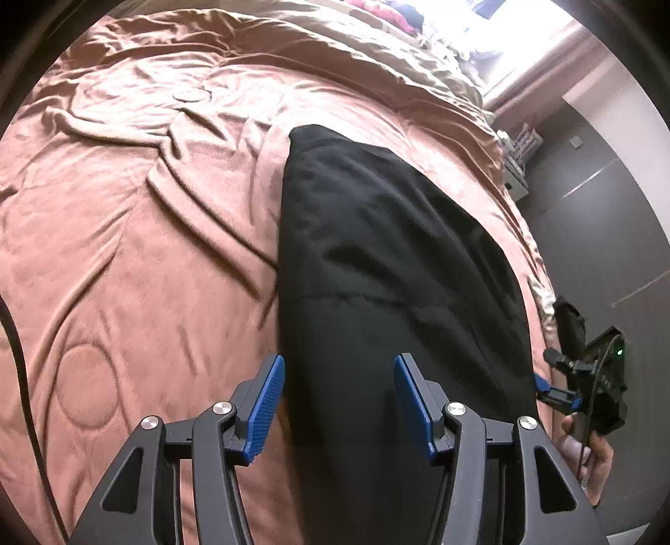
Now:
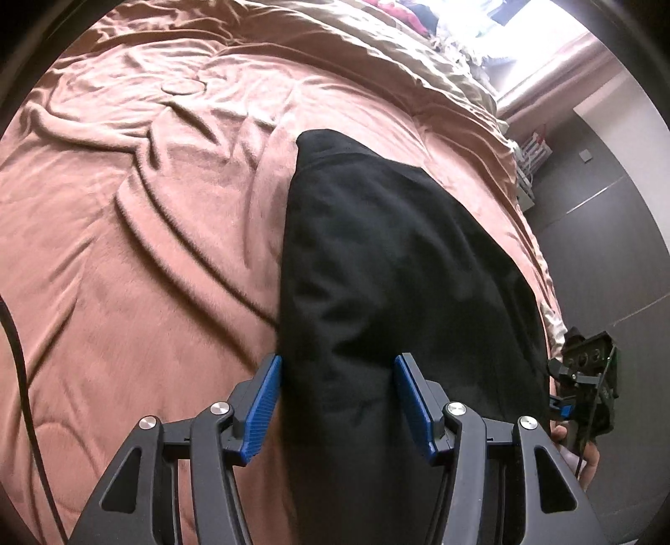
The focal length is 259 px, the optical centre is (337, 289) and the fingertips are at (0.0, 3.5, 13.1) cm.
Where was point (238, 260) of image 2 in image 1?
[245, 220]
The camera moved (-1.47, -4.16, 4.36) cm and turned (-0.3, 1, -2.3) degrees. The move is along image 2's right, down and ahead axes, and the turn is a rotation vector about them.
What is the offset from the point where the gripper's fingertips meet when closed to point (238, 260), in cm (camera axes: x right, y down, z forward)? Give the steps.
In image 1: (245, 220)
Lens distortion: too large to triangulate
Estimated depth: about 14.8 cm
Right of the camera: about -6.0 cm
Down from the camera: about -1.8 cm
From the fingertips = (right, down, depth) - fingertips = (-6.0, -1.8, 14.8) - (0.0, 3.5, 13.1) = (-6.0, -5.3, 1.7) cm
Between the fingers? no
